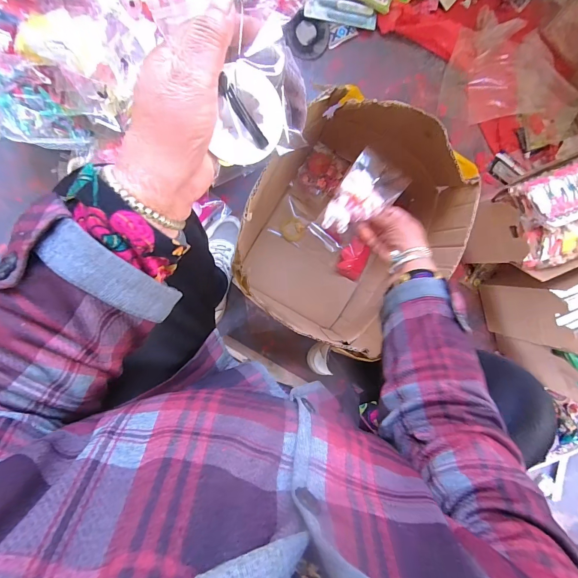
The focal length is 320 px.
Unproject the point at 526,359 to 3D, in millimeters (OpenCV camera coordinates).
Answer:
(574, 170, 765)

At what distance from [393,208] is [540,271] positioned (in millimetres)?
344

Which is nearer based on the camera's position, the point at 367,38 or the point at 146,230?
the point at 146,230

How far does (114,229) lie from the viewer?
195 millimetres

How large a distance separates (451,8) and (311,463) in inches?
39.89

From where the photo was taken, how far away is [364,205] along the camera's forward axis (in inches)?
20.21

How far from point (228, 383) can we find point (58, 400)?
15.7 centimetres

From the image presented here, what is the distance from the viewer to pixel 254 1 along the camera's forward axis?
41.8 cm

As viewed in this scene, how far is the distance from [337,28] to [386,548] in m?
0.899

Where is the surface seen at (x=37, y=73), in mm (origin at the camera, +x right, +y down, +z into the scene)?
(-370, -317, 478)

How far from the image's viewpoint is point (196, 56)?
0.600 ft

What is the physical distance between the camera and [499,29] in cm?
71.7

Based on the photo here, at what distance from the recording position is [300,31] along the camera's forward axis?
27.81 inches

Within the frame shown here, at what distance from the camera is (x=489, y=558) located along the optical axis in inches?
6.89

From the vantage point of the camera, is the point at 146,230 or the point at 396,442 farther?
the point at 396,442

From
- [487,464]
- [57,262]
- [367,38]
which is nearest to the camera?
[57,262]

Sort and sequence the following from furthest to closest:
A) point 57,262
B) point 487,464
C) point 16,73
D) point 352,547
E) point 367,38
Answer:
point 367,38, point 16,73, point 487,464, point 57,262, point 352,547

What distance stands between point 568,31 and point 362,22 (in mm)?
521

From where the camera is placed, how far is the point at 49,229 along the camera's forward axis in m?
0.193

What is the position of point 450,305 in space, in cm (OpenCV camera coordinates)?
(19.1, 1.9, 37.7)

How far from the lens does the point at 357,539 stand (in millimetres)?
174

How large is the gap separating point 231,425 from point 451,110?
85.3 cm

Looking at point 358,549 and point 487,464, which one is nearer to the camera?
point 358,549
